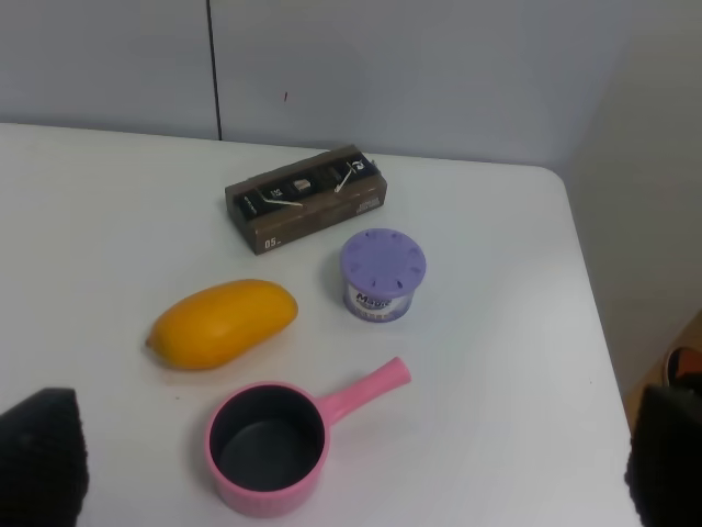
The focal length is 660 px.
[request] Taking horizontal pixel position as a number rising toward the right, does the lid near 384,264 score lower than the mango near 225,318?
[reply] no
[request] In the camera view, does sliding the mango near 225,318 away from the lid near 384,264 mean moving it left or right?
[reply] left
